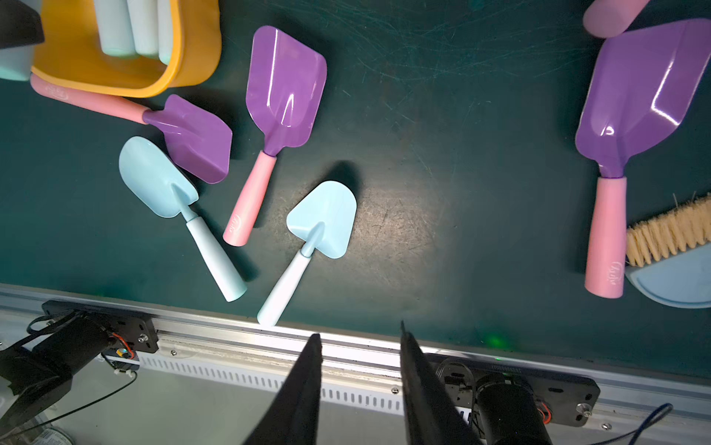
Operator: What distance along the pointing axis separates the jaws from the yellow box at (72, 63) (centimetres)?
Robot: 17.9
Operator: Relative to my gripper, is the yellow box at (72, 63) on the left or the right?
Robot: left
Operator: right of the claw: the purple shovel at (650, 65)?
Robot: Yep
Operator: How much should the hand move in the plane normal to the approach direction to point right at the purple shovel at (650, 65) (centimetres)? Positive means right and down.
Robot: (21.0, -9.5)
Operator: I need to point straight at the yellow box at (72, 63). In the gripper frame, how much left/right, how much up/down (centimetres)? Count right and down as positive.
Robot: (-24.5, -9.7)
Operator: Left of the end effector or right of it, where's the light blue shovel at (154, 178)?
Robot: left
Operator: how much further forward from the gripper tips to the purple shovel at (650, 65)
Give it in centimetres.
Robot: 14.1
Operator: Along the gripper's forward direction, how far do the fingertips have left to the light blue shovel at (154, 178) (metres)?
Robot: 0.203
